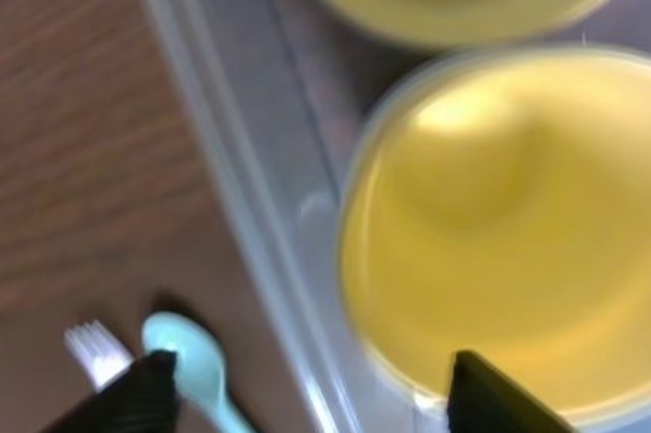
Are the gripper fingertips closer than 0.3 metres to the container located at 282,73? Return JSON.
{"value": true}
